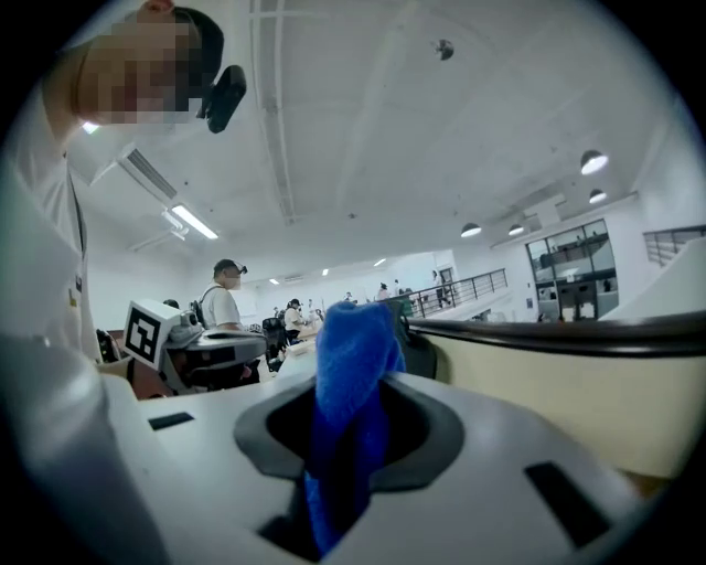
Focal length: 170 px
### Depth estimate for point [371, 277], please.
The range from the camera to point [371, 277] is 498.5 cm.

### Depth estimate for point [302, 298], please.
The range from the camera to point [302, 298] is 446.9 cm.

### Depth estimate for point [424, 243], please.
The range from the camera to point [424, 243] is 449.1 cm.

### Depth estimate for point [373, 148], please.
The range from the camera to point [373, 148] is 230.2 cm.

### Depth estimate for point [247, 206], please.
The range from the camera to point [247, 206] is 278.3 cm.

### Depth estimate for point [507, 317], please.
The range from the camera to point [507, 317] is 476.1 cm.

